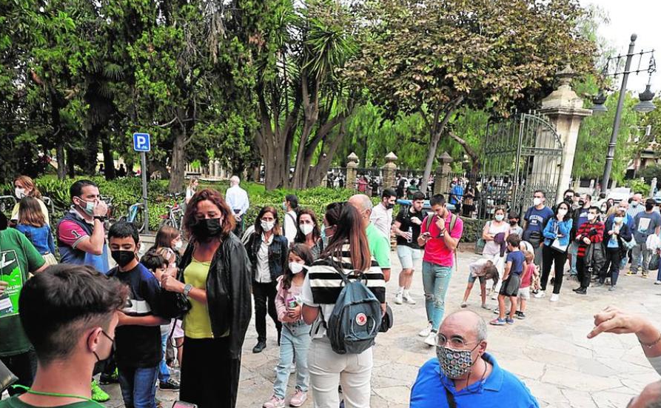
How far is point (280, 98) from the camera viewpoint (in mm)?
18236

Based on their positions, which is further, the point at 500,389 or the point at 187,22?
the point at 187,22

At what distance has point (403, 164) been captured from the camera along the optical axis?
79.2ft

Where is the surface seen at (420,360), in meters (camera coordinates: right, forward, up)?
(1.06, 5.08, -1.85)

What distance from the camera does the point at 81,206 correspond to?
385cm

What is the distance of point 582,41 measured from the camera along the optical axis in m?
11.8

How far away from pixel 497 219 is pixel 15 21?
28.4ft

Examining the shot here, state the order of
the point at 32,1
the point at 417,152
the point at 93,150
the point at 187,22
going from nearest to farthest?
the point at 32,1, the point at 187,22, the point at 93,150, the point at 417,152

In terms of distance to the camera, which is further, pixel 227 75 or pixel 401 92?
pixel 227 75

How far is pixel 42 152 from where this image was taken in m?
17.2

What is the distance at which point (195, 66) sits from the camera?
13629 millimetres

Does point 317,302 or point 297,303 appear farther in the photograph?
point 297,303

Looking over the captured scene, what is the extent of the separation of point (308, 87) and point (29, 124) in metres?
9.84

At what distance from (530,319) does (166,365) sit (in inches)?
204

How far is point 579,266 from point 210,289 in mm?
7650

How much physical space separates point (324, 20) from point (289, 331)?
42.6 feet

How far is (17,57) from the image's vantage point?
1570 centimetres

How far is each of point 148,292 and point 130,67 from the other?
1257 cm

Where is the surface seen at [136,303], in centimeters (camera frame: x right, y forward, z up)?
(-129, 294, -67)

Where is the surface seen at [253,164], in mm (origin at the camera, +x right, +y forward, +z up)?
(-4064, 23382, 2130)

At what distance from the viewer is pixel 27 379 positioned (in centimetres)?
301

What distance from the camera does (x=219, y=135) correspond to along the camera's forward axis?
1416 cm

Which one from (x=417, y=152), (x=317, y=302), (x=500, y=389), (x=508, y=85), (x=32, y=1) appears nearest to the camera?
(x=500, y=389)
